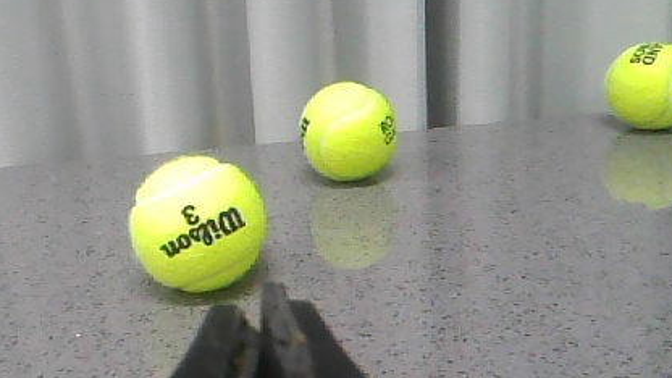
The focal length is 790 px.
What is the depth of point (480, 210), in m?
0.470
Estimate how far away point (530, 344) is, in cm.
32.4
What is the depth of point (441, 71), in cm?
67.4
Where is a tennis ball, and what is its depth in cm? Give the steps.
Pixel: (199, 214)
Edges: (177, 288), (217, 160)
Size in pixels = sqrt((217 - 177)^2 + (288 - 160)^2) = 134 px
Real size ≈ 6.4 cm
Depth = focal length * real size / size in pixels = 790 * 6.4 / 134 = 37.7 cm
